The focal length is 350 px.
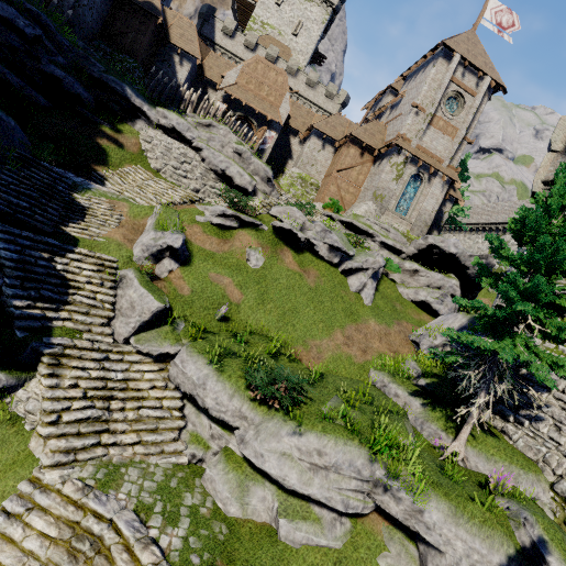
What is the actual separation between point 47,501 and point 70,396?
8.63 feet

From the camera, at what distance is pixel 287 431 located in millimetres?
9636

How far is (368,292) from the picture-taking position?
21.0 metres

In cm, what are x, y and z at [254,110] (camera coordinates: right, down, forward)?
(-259, -1594, 3190)

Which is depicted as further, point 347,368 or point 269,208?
point 269,208

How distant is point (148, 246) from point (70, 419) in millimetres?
7369

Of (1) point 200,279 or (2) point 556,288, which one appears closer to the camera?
(2) point 556,288

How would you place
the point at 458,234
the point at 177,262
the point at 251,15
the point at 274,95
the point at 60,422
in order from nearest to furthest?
1. the point at 60,422
2. the point at 177,262
3. the point at 274,95
4. the point at 458,234
5. the point at 251,15

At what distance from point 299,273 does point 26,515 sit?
14.3m

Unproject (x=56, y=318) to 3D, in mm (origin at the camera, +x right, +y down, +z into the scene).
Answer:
(-7105, 1079, 11370)

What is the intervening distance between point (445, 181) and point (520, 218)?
2017 centimetres

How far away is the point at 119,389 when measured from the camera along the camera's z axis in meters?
11.0

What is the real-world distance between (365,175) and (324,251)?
1423 cm

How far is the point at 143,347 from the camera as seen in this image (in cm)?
1193

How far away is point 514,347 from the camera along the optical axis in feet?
35.5

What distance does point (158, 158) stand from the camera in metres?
22.8

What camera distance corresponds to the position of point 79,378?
10.4 m

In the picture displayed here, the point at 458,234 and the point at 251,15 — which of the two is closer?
the point at 458,234

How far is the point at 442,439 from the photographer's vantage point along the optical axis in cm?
1230

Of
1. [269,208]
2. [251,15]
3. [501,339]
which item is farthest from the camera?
[251,15]

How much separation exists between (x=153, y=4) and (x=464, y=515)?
3528 cm

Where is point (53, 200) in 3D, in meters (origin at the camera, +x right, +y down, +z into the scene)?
(-9.54, -3.47, 14.86)

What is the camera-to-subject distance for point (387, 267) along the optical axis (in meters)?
24.9
